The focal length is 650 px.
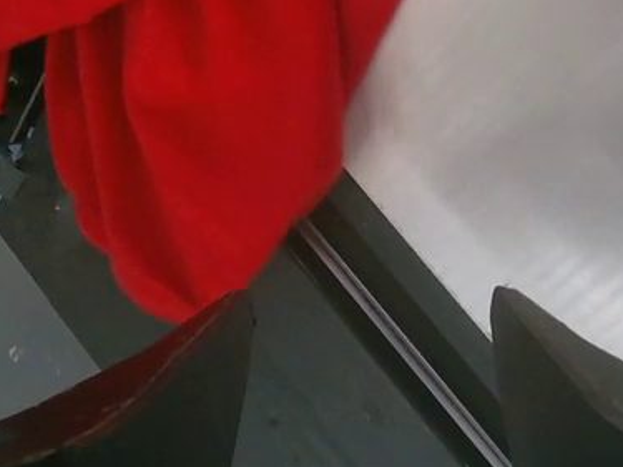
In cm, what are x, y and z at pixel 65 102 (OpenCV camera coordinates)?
(-8.8, -4.8, 24.6)

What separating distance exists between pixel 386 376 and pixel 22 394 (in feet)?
0.747

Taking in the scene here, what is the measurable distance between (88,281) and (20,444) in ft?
0.776

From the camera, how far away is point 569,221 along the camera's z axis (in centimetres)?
17.8

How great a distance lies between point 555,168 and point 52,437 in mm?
145

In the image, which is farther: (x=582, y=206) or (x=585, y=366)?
(x=582, y=206)

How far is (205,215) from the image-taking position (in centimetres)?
21.6

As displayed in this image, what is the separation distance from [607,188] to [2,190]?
26.2 cm

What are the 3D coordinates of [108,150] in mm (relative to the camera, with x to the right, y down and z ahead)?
(-68, -28, 230)

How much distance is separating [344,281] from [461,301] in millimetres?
42

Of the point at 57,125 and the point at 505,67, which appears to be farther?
the point at 57,125

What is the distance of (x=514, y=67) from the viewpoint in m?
0.175

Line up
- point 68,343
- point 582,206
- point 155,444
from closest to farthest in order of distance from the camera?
point 155,444
point 582,206
point 68,343

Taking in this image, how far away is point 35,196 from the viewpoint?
0.303 metres

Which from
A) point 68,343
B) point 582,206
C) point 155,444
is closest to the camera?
point 155,444

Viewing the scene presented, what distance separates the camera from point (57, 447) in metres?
0.071

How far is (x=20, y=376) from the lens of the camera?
1.188 ft

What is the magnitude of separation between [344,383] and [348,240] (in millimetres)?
55

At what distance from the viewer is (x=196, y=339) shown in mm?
116

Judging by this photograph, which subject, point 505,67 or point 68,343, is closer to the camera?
point 505,67

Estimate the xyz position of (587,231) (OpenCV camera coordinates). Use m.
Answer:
(0.078, 0.000, 0.176)

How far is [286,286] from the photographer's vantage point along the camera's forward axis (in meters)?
0.239

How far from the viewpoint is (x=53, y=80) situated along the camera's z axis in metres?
0.245
